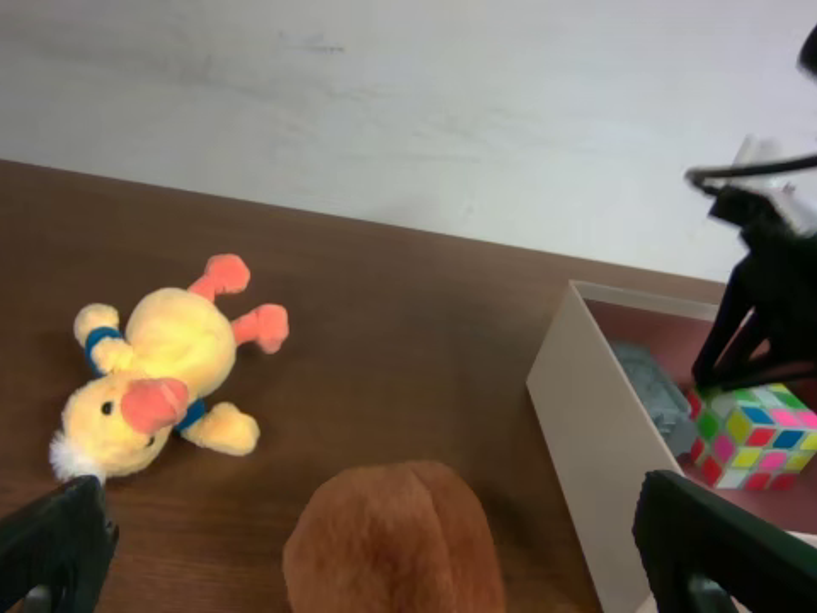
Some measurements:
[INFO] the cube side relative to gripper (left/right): Right
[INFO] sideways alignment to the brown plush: Right 0.4 cm
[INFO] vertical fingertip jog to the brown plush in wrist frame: Down 8.4 cm
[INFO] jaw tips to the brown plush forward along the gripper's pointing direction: 6.2 cm
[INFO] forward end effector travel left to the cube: 19.7 cm
